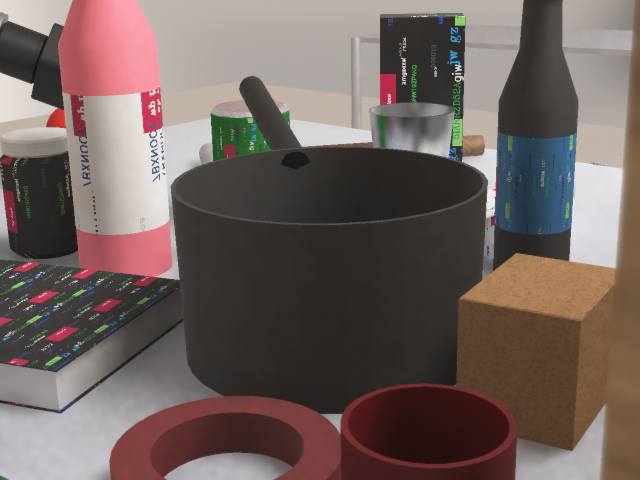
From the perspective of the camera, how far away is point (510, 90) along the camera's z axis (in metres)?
0.742

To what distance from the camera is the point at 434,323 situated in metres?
0.573

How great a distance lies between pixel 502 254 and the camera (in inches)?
30.61

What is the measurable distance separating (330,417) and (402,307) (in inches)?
3.00

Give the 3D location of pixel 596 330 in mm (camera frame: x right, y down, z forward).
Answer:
(149, 49, 531)

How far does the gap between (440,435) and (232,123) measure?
51.6 centimetres

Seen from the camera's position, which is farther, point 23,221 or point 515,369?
point 23,221

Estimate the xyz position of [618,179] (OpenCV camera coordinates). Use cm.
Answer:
(32.5, -6.6, 107.3)

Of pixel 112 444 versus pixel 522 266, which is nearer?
pixel 112 444

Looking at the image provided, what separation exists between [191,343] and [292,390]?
0.083 metres

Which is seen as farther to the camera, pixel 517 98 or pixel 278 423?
pixel 517 98

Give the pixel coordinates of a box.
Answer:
(539, 344)

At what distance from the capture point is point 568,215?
2.505 feet

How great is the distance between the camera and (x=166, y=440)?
19.92 inches

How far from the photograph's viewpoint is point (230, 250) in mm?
556

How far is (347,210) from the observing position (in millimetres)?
732

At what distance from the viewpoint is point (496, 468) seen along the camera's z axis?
376 millimetres

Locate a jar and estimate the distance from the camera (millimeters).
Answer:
[38, 193], 829 millimeters

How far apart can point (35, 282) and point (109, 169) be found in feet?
0.353
